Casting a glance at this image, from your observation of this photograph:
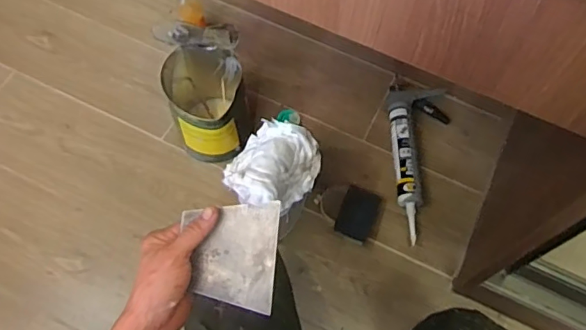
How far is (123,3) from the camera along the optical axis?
1304 mm

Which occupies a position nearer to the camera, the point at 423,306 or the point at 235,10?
the point at 423,306

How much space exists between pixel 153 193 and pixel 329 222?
1.159ft

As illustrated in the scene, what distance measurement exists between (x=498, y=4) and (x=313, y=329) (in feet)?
2.22

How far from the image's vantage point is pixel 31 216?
99.0cm

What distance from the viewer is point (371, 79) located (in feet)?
3.77

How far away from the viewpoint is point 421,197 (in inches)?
40.51

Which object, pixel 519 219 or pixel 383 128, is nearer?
pixel 519 219

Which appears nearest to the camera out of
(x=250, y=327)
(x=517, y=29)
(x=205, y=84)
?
(x=517, y=29)

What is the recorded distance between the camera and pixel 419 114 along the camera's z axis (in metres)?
1.10

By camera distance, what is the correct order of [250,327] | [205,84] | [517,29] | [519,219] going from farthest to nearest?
1. [205,84]
2. [519,219]
3. [250,327]
4. [517,29]

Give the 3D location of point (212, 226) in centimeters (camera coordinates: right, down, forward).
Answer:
(-7.7, 5.9, 48.8)

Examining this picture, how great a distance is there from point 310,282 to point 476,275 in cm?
29.7

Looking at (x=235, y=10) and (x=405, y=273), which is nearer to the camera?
(x=405, y=273)

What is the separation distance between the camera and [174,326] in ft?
1.59

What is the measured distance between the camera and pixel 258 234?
1.608ft

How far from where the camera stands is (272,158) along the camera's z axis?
0.80 metres

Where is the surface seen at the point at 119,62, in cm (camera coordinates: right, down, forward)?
(-40.8, -24.2, 120.4)

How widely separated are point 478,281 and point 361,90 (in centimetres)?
50.3

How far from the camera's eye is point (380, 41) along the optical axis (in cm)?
48.9

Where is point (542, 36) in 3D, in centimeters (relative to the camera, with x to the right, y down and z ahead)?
(20.2, -10.4, 39.7)

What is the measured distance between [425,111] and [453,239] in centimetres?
29.2

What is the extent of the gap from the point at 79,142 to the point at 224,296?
72.3 cm
